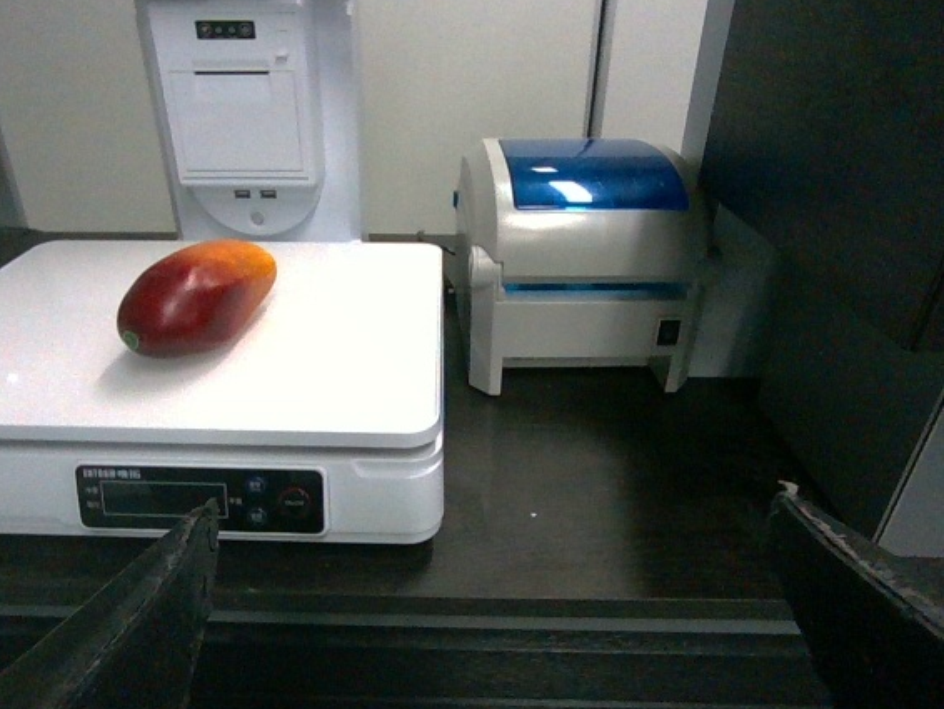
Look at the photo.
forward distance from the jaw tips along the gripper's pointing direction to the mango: 10.6 inches.
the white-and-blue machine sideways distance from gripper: 4.0 inches right.
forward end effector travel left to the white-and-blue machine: 15.0 inches.
